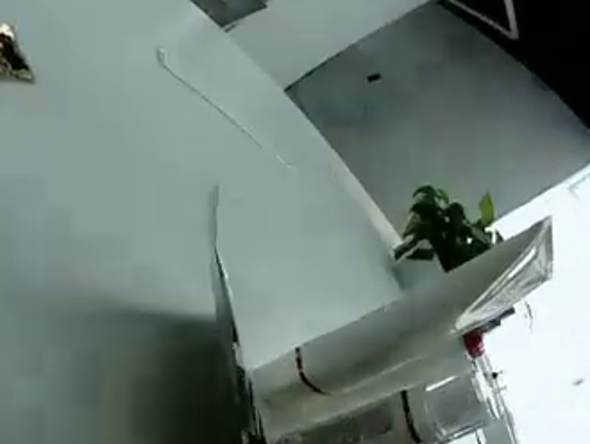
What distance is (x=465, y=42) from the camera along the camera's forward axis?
3072mm

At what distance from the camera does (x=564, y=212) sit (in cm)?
218.1

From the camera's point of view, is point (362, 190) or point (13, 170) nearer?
point (13, 170)

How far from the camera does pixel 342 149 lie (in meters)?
3.233

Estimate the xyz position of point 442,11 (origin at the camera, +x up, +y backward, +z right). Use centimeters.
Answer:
(228.4, -334.7, 159.2)

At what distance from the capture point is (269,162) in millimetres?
508

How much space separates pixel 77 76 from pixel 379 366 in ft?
0.913

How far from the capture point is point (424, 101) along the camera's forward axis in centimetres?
302.4

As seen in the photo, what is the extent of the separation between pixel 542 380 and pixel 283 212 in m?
2.304

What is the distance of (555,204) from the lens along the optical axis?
2.233 meters

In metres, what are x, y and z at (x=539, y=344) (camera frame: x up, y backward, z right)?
(-0.681, -1.945, 1.583)

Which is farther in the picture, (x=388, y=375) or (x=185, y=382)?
(x=388, y=375)

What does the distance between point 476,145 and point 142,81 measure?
112.23 inches

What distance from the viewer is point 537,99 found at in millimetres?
2540

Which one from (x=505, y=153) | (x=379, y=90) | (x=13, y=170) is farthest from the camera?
(x=379, y=90)

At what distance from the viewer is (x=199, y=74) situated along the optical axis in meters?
0.476

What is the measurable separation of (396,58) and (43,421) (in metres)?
3.793

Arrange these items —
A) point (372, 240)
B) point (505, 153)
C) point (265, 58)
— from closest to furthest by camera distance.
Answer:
point (372, 240)
point (505, 153)
point (265, 58)

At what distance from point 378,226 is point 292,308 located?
97.0 cm

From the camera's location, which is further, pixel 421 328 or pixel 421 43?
pixel 421 43

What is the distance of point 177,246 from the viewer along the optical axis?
0.223 metres

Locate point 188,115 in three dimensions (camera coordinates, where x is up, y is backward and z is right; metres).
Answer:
(0.110, -0.361, -0.103)
